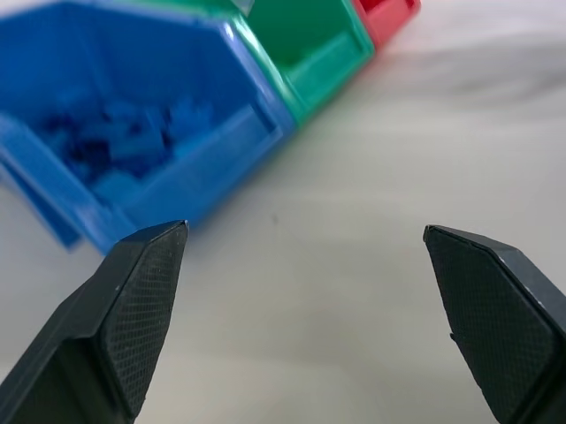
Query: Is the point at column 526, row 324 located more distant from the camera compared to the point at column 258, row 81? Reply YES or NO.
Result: NO
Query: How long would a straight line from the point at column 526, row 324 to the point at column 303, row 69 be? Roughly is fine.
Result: Somewhere around 7 in.
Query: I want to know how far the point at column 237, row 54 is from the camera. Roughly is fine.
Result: Depth: 7 in.
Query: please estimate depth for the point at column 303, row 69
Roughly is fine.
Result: About 8 in from the camera.
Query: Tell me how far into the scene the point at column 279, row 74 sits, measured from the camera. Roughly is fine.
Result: Maybe 7 in.
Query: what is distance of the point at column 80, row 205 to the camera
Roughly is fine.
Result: Looks like 6 in.
